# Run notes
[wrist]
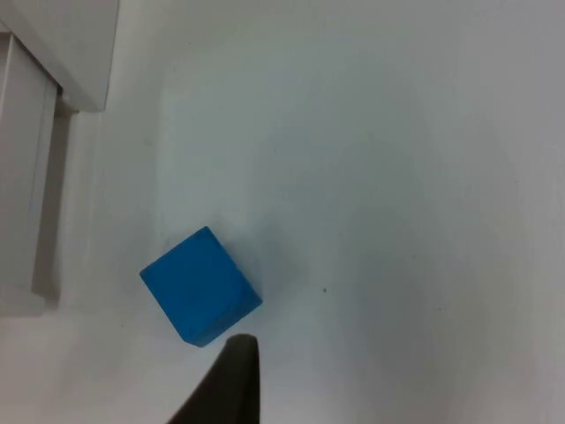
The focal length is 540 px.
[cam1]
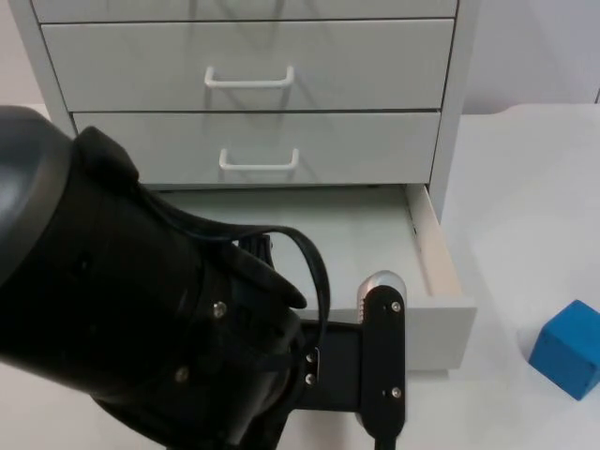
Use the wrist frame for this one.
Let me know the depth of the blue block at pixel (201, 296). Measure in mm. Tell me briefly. The blue block at pixel (201, 296) is at a depth of 306 millimeters.
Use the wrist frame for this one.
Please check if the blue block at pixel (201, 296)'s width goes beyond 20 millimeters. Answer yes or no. yes
